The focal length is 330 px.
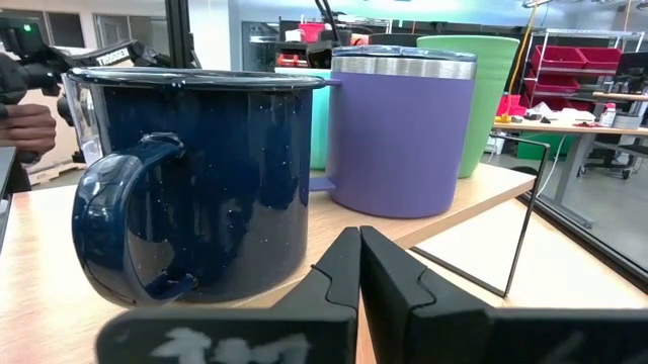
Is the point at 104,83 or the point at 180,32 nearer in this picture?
the point at 104,83

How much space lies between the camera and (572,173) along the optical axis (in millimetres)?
2824

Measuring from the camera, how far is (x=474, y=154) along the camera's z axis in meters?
0.304

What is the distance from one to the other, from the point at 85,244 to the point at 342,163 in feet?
0.505

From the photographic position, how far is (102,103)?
0.106 m

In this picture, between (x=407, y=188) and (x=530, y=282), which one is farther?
(x=530, y=282)

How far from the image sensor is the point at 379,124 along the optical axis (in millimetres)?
194

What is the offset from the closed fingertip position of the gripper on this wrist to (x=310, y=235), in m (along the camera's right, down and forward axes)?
(-0.020, 0.012, 0.085)

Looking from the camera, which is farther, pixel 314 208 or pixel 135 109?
pixel 314 208

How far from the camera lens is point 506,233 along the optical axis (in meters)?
0.526

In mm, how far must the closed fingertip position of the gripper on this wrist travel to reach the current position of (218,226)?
51

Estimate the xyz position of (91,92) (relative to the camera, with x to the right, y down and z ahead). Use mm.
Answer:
(-77, -30, 107)

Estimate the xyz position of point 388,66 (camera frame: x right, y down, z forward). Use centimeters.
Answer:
(3.5, -6.6, 18.3)

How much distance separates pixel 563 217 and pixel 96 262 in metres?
0.652

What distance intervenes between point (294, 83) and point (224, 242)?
63mm

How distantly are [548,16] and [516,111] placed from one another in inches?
121.93

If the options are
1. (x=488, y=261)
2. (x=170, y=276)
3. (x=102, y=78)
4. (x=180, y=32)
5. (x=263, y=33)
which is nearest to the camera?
(x=102, y=78)

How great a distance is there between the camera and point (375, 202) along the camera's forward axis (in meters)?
0.213

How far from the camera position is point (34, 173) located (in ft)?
9.366

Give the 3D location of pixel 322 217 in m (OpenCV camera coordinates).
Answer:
(-0.002, 0.022, 0.214)

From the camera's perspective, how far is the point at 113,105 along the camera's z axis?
104mm

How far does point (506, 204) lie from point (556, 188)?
2.879m

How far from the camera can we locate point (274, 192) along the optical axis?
0.127 m

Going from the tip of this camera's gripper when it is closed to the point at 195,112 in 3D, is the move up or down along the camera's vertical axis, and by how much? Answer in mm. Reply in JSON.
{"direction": "up", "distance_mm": 41}

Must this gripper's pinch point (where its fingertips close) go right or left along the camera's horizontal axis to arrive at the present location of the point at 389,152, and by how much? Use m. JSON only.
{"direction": "right", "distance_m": 0.028}

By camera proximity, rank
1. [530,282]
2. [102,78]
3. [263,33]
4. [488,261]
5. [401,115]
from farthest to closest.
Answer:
[263,33] > [488,261] > [530,282] > [401,115] > [102,78]

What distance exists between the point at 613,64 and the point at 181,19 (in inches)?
187.37
